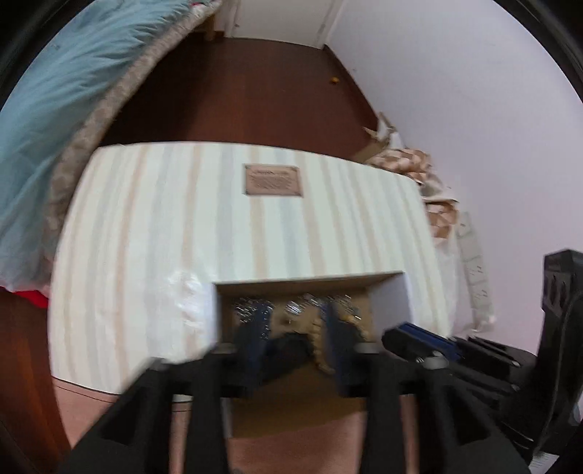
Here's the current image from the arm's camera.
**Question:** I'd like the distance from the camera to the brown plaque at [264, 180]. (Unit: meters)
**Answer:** Depth: 0.275 m.

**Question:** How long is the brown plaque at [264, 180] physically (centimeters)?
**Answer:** I'd say 7.2 cm.

